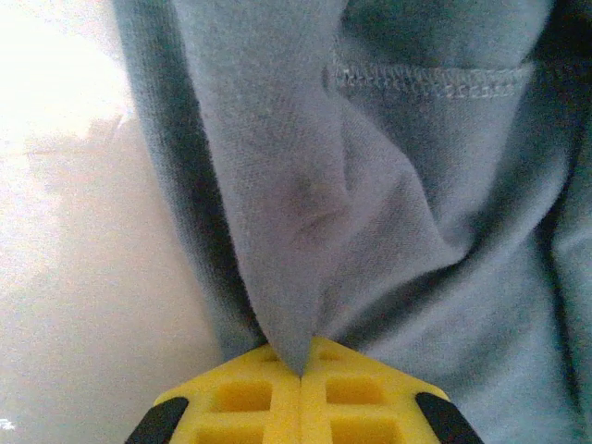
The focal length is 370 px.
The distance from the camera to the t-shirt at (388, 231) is 0.090 meters.
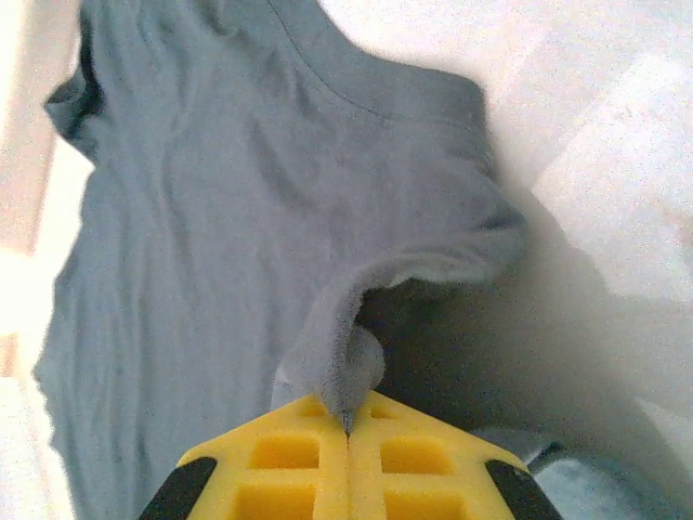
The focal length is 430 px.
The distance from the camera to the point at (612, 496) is 0.139 meters.
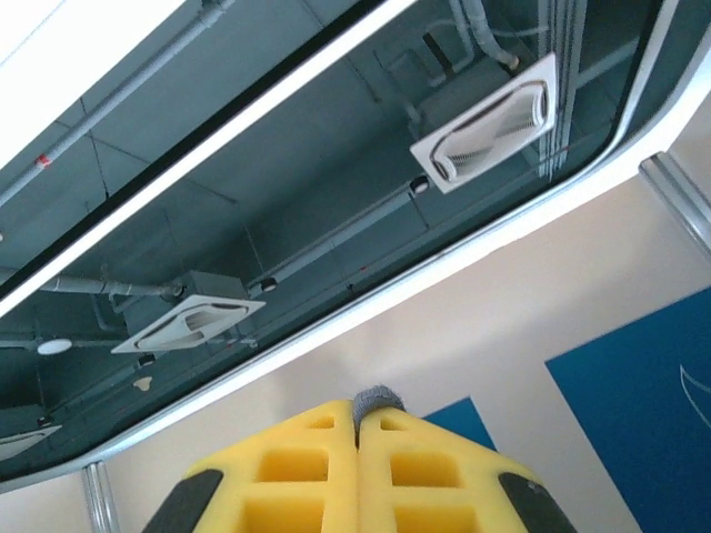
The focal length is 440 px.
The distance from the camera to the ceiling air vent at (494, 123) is 2.794 meters.
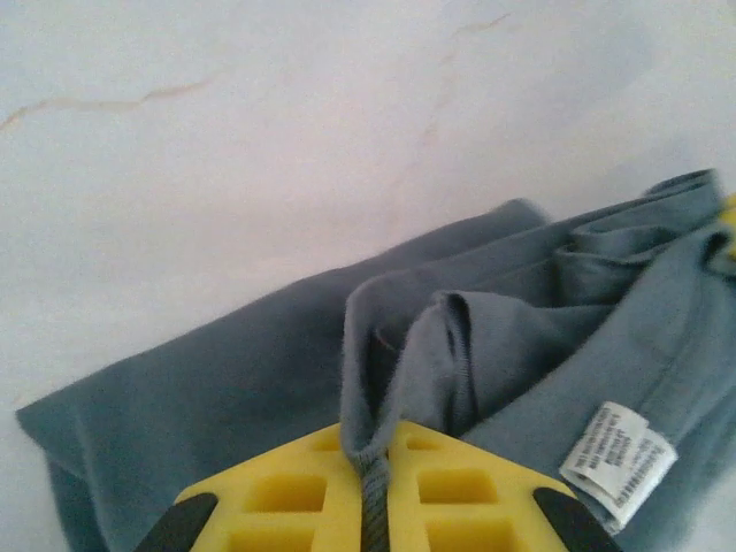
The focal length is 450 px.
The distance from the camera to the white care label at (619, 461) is 0.108 meters.
